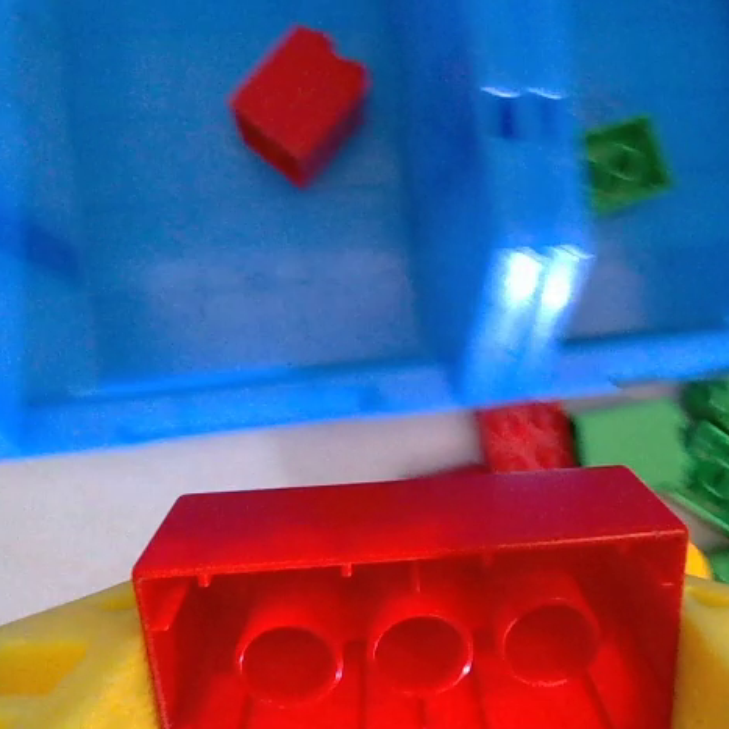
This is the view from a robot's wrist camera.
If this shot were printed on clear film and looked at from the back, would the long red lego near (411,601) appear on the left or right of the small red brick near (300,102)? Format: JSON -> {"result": "left"}
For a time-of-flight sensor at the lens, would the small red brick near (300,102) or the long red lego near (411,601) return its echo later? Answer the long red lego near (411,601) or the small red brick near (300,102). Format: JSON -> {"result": "the small red brick"}
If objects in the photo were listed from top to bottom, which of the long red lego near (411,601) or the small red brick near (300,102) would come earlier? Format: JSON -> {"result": "the small red brick"}
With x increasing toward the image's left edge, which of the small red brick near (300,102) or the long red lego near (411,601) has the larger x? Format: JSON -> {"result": "the small red brick"}
